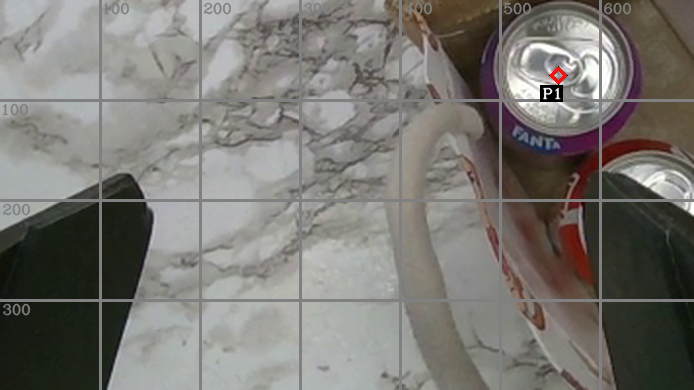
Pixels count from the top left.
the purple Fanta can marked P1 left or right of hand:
right
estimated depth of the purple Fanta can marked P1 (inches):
11.9
